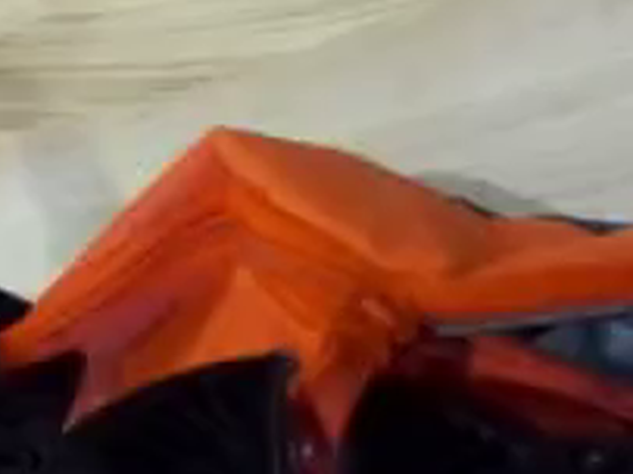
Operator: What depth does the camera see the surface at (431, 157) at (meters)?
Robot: 0.348 m
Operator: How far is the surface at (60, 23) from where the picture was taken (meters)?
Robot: 0.426 m
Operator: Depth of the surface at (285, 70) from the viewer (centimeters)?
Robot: 37.8 cm
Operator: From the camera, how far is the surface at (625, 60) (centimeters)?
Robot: 32.7 cm
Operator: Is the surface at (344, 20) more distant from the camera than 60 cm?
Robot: No
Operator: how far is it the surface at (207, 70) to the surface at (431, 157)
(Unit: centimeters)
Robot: 9.1 cm
